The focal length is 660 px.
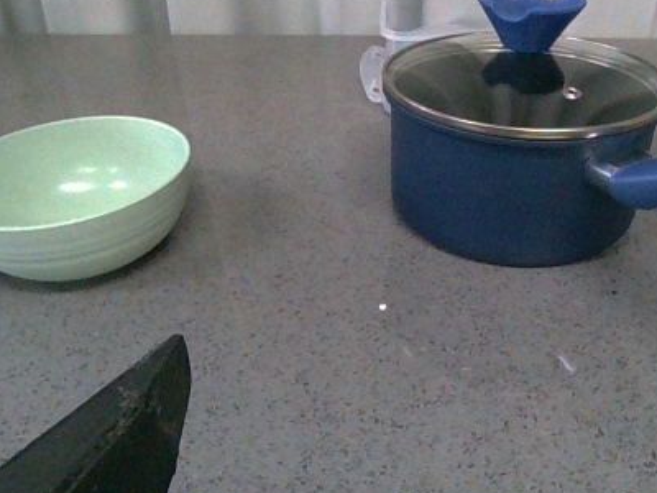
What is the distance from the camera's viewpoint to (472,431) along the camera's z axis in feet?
0.92

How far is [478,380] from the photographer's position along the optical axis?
0.30 m

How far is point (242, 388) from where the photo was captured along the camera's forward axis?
0.31 metres

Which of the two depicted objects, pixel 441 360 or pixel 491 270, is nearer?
pixel 441 360

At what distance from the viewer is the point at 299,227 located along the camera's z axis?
0.42 m

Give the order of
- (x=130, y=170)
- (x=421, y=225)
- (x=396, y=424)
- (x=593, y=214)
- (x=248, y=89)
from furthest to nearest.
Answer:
(x=248, y=89), (x=130, y=170), (x=421, y=225), (x=593, y=214), (x=396, y=424)

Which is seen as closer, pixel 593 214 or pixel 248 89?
pixel 593 214

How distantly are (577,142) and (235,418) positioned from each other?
0.687ft

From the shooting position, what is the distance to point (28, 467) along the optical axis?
7.6 cm

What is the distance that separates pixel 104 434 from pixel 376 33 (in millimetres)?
747

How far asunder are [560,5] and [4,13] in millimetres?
734

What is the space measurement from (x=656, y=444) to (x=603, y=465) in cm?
2.7

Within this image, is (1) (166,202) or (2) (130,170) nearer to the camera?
(1) (166,202)

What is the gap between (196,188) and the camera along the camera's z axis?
18.47 inches

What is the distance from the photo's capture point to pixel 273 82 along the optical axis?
25.28 inches

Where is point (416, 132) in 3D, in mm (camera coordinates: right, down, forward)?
(49, -63, 357)

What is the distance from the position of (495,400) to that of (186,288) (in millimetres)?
180

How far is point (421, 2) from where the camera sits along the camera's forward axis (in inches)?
28.35

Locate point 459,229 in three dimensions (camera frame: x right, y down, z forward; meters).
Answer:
(0.075, -0.010, 0.372)

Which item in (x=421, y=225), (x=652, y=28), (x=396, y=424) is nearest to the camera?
(x=396, y=424)

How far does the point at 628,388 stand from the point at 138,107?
1.572 ft

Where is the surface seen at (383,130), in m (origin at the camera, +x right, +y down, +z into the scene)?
(0.046, -0.097, 0.539)

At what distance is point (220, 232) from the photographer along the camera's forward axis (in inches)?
16.57
